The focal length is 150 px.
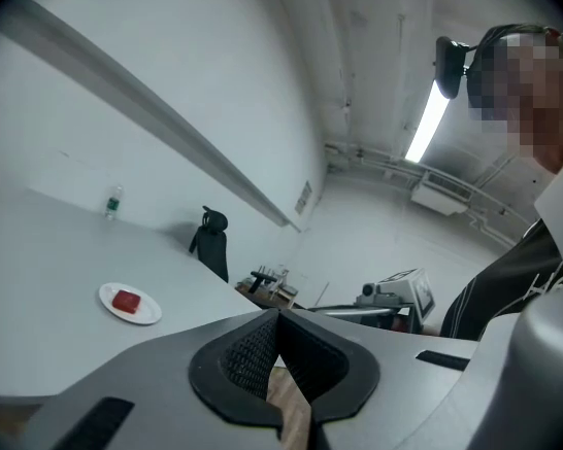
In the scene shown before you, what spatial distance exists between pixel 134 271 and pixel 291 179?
1.915 m

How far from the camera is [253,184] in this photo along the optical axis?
149.2cm

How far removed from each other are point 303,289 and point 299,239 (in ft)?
3.233

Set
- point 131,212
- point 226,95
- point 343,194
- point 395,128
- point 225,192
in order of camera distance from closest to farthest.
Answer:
point 131,212 → point 226,95 → point 225,192 → point 395,128 → point 343,194

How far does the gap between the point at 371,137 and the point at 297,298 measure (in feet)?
9.949

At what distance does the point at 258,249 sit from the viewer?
219.2 centimetres

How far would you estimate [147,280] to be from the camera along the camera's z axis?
15.38 inches

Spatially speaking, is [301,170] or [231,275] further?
[301,170]

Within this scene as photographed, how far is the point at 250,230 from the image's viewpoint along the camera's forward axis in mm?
1881

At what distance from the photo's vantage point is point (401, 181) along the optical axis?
8.578 feet

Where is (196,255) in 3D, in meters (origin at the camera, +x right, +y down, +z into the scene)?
(-0.531, 0.190, 0.882)

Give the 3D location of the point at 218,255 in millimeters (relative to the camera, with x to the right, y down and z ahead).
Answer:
(-504, 244, 1163)

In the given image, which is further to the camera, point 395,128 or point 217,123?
point 395,128

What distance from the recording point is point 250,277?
222.3 centimetres

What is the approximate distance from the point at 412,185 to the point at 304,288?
2892 mm

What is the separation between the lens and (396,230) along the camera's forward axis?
254.9cm

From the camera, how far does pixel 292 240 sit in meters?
3.031

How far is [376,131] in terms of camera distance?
1.912m

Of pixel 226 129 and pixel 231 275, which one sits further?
pixel 231 275

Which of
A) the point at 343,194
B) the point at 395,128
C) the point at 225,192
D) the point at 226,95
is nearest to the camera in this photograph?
the point at 226,95

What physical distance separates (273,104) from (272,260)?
2.270m

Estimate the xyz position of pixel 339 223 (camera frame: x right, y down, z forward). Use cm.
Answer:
(112.2, -2.6, 291.1)

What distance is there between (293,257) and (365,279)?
4.606 feet
